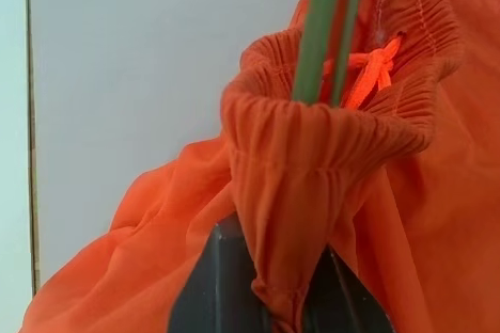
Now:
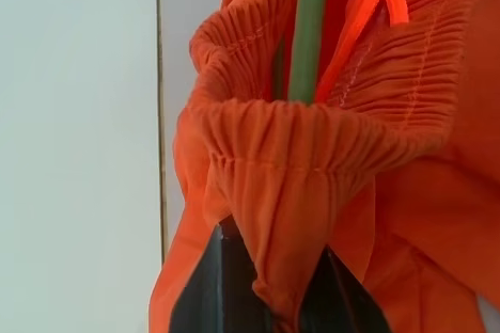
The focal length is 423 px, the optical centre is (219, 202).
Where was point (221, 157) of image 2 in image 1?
moved
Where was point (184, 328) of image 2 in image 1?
on the gripper
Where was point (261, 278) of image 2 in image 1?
on the gripper
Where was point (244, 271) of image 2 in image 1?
on the gripper
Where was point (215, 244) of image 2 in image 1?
on the gripper
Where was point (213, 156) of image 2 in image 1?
moved
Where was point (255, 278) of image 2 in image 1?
on the gripper
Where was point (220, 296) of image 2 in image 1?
on the gripper
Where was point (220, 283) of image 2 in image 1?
on the gripper
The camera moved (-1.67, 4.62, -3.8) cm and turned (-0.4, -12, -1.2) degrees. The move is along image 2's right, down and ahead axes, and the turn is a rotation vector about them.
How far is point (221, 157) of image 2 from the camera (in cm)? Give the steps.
Match in image 1: it moved, so can't triangulate
Depth ≈ 6.2 cm
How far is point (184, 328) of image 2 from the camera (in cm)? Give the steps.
Match in image 1: it moves with the camera, so can't triangulate
Depth ≈ 6.0 cm
